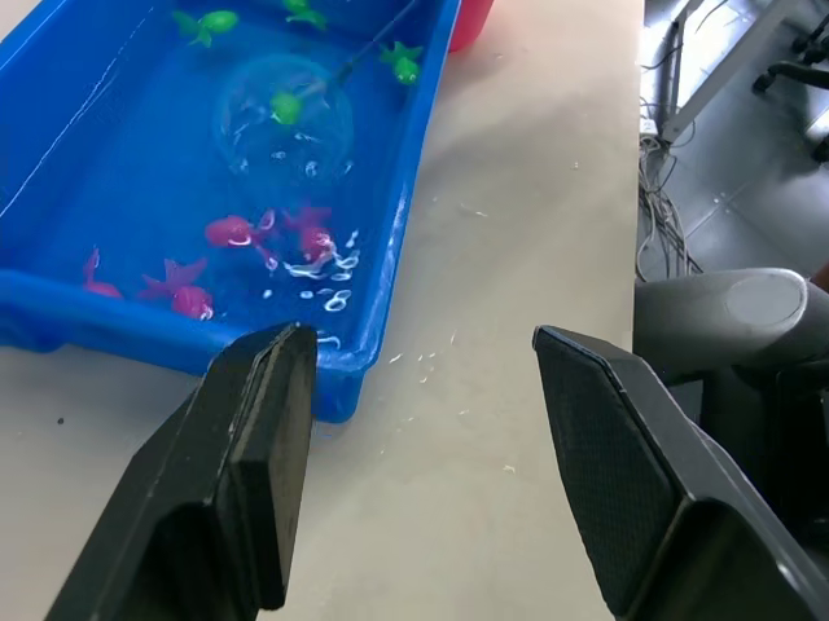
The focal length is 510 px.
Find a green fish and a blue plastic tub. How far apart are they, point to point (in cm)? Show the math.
Green fish: at (216, 22), depth ~ 31.6 cm
Blue plastic tub: at (119, 115), depth ~ 27.7 cm
Offset across the image ~ 8.3 cm
Depth offset = 31.6 - 27.7 = 3.9 cm
Straight-line distance = sqrt(offset across the image**2 + depth offset**2) = sqrt(8.3**2 + 3.9**2) = 9.2 cm
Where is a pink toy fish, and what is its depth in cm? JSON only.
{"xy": [231, 232], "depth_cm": 26.1}
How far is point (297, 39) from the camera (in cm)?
34.1
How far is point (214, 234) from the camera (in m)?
0.259
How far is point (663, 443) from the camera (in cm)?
6.0
